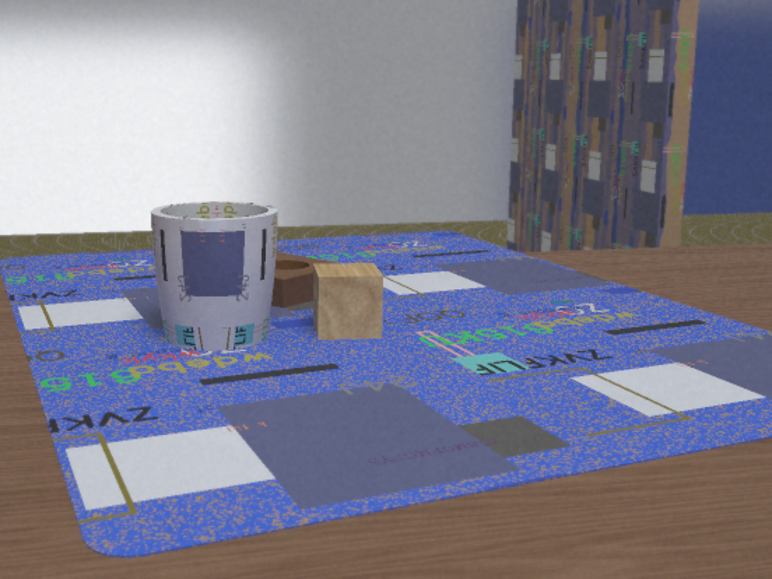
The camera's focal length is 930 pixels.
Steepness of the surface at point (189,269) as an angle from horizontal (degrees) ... 86 degrees
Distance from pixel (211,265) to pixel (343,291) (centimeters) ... 6.7 cm
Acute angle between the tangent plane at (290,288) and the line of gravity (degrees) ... 0 degrees
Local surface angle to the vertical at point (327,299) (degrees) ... 0 degrees
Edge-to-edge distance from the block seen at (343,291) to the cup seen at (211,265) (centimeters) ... 2.1 cm
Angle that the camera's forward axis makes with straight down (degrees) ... 77 degrees
